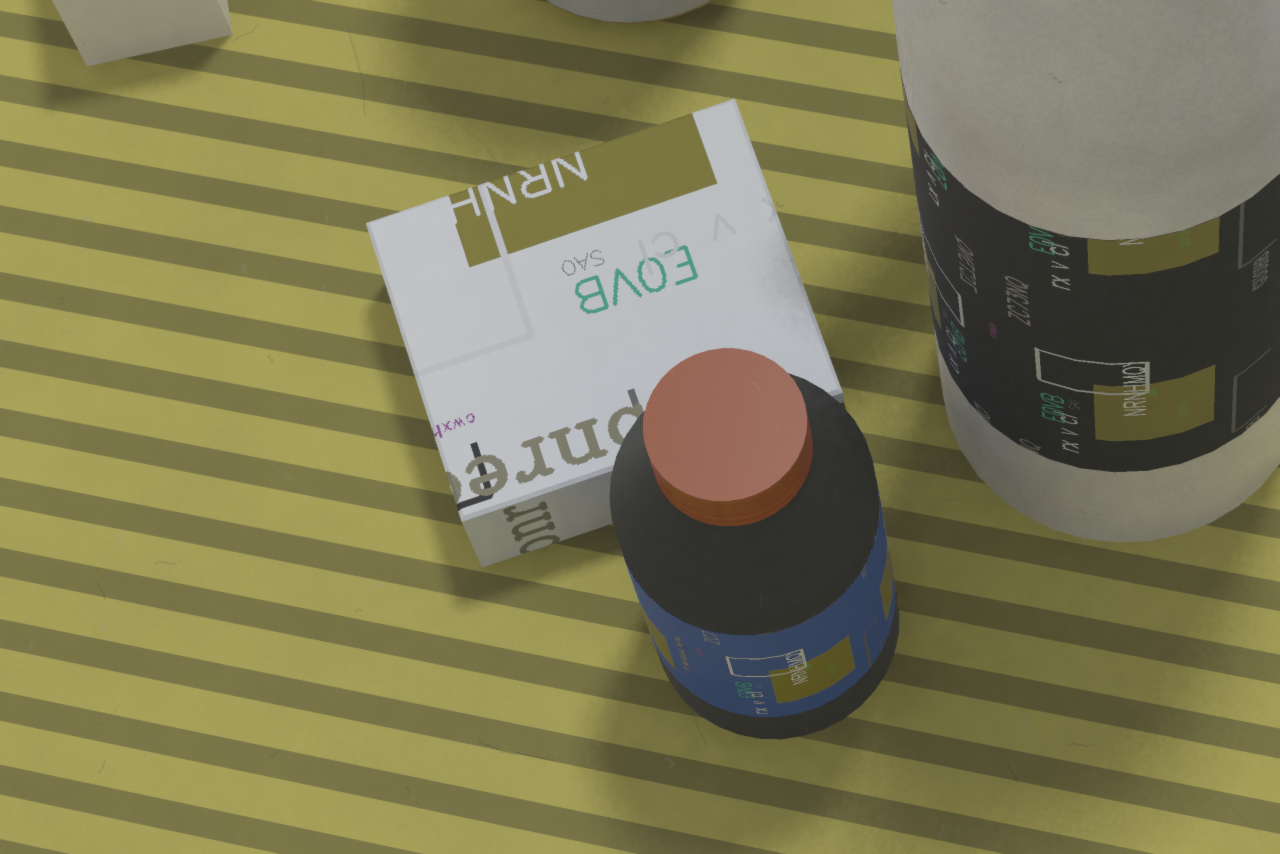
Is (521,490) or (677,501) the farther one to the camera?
(521,490)

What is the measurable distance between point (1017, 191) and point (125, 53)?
0.281 meters

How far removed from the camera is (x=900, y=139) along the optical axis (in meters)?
0.893

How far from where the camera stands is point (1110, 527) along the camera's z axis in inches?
33.28

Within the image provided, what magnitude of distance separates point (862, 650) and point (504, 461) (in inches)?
3.30

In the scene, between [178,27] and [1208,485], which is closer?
[1208,485]

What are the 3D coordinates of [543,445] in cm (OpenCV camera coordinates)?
(-2.0, 0.4, 84.4)

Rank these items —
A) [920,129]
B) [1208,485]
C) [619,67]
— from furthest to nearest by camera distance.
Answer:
1. [619,67]
2. [1208,485]
3. [920,129]

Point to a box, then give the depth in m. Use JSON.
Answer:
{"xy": [586, 313], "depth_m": 0.854}

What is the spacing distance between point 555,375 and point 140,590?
10.2 centimetres

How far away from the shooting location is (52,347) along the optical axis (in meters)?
0.898

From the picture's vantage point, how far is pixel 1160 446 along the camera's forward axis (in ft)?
2.640

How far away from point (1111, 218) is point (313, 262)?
24.4 centimetres

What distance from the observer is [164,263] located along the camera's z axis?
902 millimetres

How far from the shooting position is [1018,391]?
2.604 feet

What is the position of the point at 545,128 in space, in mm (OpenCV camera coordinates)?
(-21, -65, 904)

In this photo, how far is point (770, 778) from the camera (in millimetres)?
843

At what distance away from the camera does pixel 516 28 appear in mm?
914
